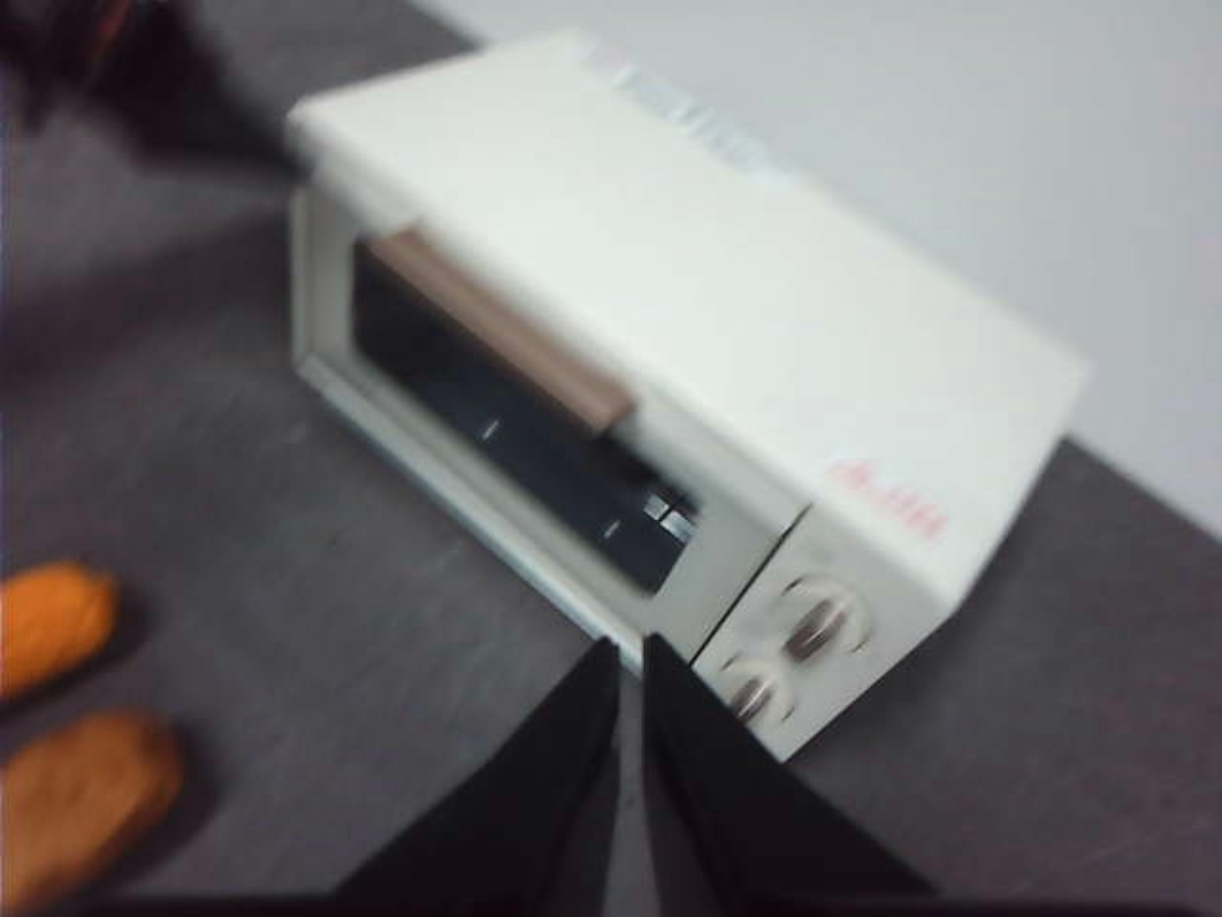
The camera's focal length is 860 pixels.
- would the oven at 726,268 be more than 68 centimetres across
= no
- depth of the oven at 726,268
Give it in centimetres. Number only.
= 40.8
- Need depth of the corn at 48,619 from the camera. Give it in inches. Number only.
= 14.9
